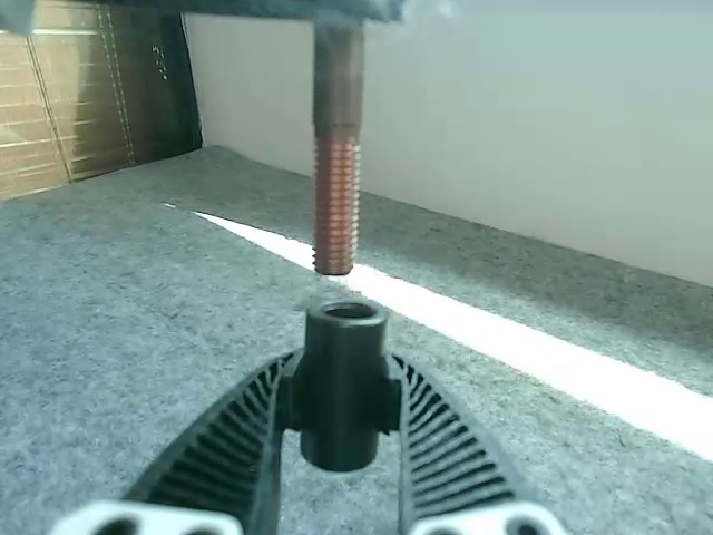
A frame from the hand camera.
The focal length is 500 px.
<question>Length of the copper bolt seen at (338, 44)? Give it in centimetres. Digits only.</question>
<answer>4.5</answer>
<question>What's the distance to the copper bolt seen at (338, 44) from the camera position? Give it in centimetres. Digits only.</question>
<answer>8.9</answer>
